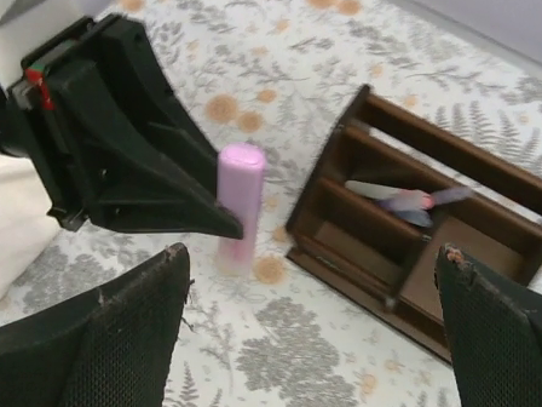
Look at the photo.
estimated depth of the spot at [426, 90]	528 millimeters
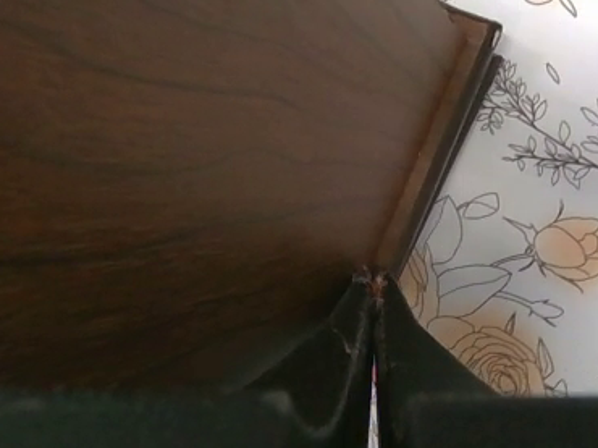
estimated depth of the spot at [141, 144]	73 millimeters
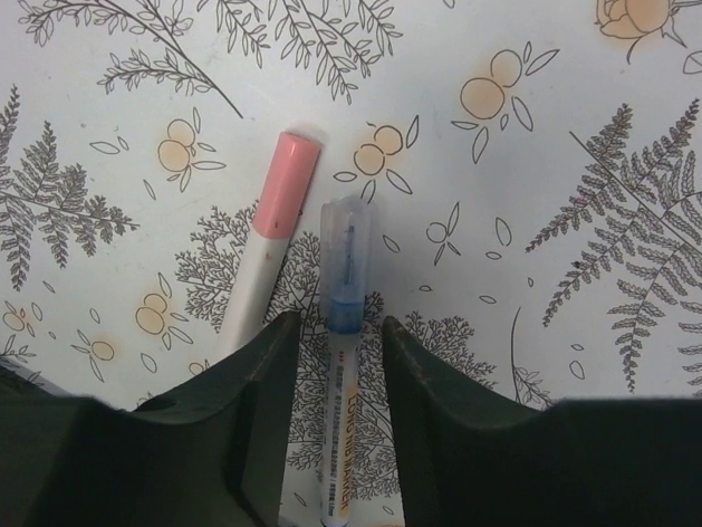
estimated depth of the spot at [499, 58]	124 millimeters
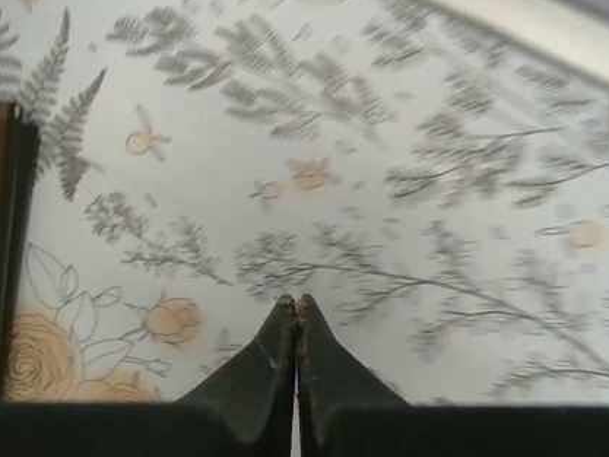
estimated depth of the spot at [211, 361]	201 millimeters
